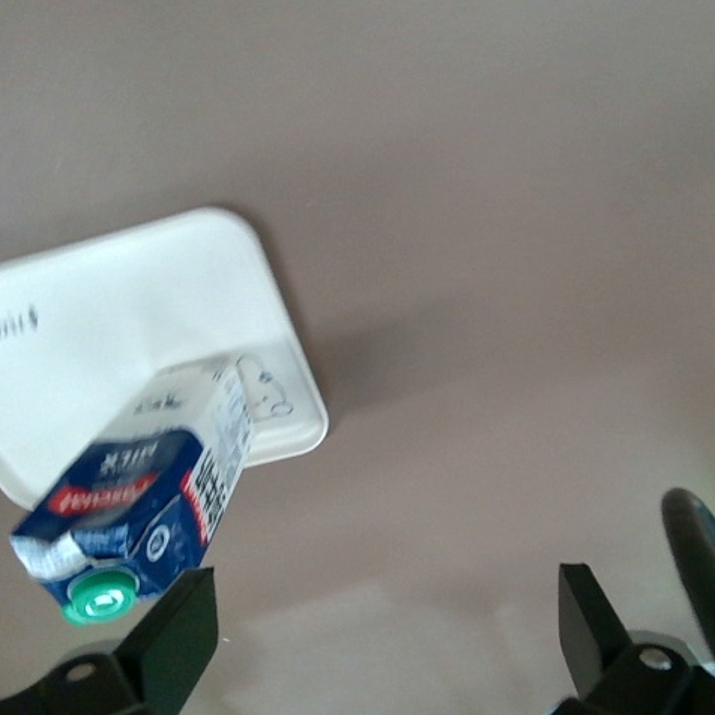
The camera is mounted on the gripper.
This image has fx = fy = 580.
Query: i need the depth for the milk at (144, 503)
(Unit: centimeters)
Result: 30.5 centimeters.
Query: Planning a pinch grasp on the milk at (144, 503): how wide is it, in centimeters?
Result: 10.1 centimeters.
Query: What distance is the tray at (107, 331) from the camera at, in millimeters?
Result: 450 millimeters.
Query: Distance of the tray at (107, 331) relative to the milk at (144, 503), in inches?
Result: 8.0 inches.
